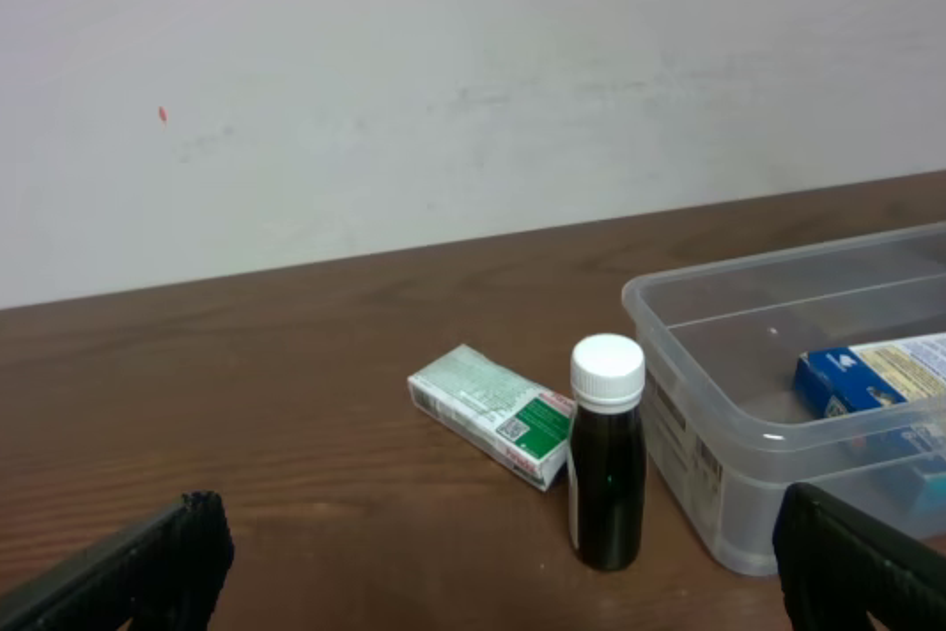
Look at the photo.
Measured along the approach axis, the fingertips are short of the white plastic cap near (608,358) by 12.7 cm.
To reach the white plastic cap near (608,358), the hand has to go right.
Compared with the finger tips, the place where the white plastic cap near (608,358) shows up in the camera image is higher.
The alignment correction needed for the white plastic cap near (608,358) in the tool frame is 4.8 cm right and 4.5 cm down.
